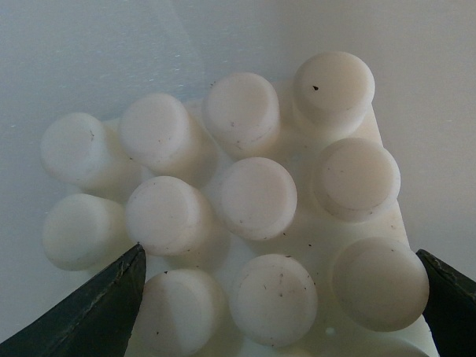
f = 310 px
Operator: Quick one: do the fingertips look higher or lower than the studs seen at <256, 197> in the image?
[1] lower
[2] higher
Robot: 1
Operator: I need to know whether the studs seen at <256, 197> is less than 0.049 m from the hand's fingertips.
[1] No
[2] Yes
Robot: 2
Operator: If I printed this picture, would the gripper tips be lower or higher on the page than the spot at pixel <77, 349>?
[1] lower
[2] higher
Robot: 2
